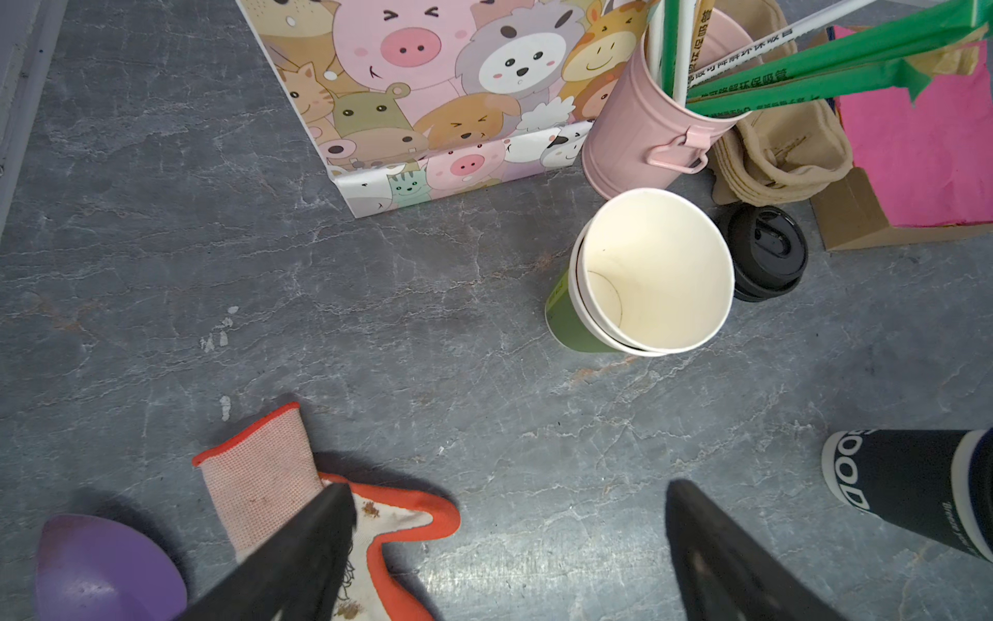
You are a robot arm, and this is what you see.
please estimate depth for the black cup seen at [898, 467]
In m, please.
0.256 metres
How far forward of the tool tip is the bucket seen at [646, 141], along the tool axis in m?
0.226 metres
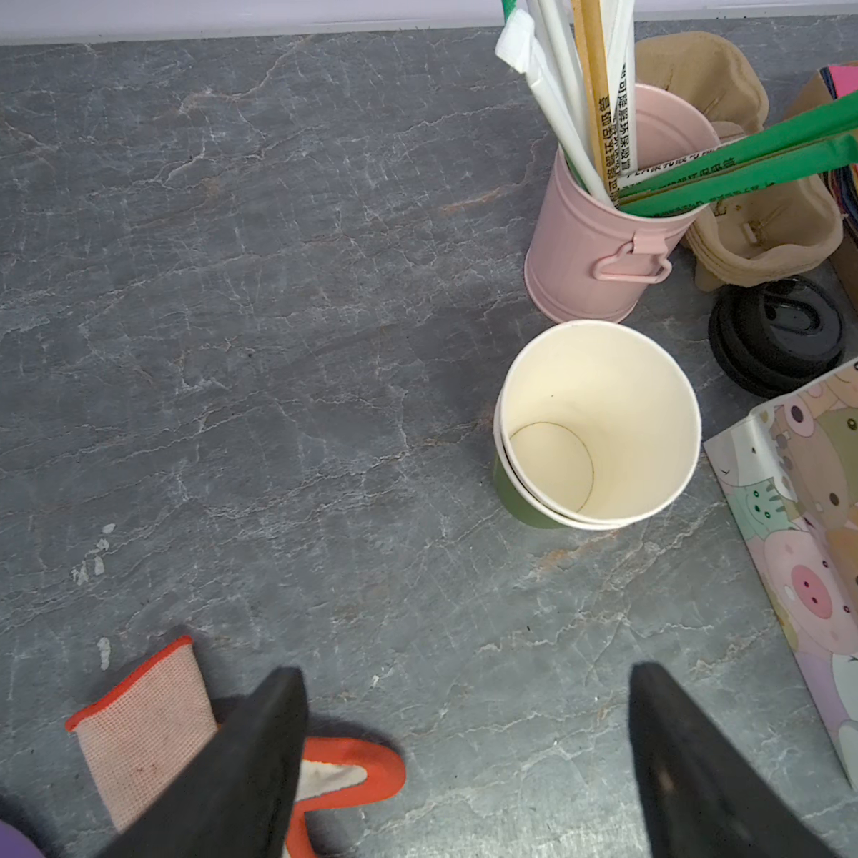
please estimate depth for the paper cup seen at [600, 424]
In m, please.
0.288 metres
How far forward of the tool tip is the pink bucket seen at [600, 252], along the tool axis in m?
0.236 metres
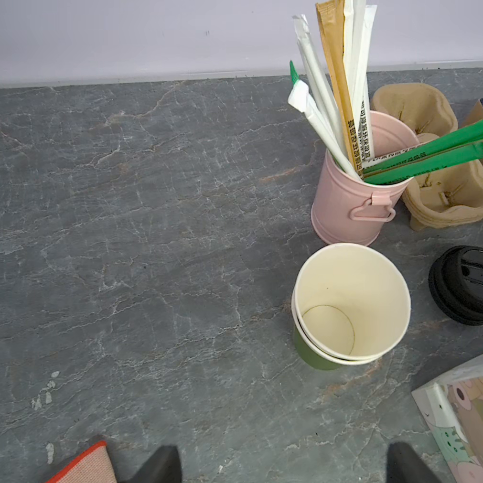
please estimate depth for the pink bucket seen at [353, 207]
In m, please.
0.333 metres
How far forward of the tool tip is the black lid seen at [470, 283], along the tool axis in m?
0.257 metres
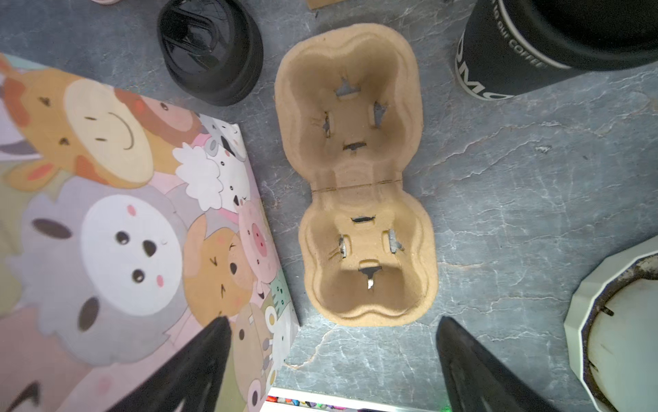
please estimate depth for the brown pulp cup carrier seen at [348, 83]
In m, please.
0.202 metres
